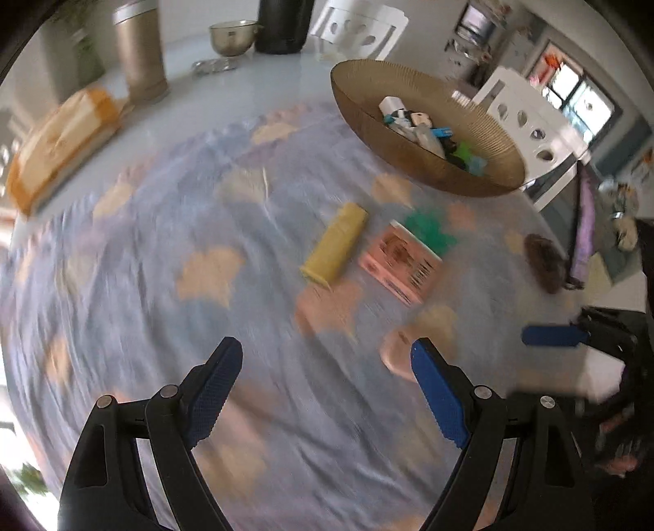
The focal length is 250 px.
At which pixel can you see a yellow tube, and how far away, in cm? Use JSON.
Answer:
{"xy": [334, 246], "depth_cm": 19.0}

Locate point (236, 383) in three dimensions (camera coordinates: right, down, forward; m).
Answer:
(-0.057, 0.073, 0.147)

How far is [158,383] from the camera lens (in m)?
0.133

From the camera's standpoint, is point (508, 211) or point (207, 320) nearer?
point (207, 320)

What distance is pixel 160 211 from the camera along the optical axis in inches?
7.29

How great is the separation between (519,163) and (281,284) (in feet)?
1.062

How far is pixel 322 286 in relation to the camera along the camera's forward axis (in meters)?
0.187

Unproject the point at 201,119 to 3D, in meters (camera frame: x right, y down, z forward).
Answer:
(-0.157, -0.196, 0.248)

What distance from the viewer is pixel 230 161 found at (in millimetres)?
222

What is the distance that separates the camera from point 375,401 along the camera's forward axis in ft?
0.516

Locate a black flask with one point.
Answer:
(282, 24)

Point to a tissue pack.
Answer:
[61,138]

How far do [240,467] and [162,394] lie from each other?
104 mm

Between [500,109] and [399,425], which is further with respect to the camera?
[500,109]

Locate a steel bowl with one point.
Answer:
(232, 36)

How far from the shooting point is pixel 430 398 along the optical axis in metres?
0.085

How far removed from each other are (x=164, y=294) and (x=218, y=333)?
53 mm

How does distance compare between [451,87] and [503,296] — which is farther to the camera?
[451,87]

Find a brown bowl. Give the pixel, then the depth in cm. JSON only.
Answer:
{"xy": [355, 88], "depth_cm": 26.6}

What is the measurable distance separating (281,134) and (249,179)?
0.266ft

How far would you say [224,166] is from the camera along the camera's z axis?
0.217m

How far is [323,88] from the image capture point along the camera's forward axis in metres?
0.323

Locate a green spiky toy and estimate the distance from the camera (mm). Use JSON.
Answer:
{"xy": [429, 228], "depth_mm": 213}
